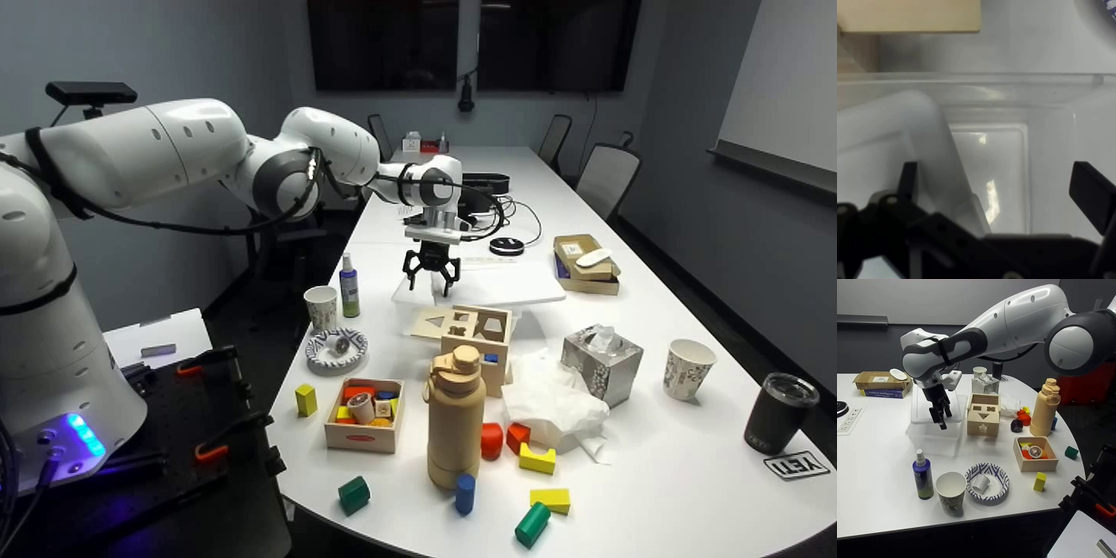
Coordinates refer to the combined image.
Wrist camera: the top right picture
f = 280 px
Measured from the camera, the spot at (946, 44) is 28 cm away.
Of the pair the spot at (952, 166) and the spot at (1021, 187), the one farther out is the spot at (1021, 187).
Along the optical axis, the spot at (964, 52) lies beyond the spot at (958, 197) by 12 cm.
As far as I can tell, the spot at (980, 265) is 7 cm from the camera.
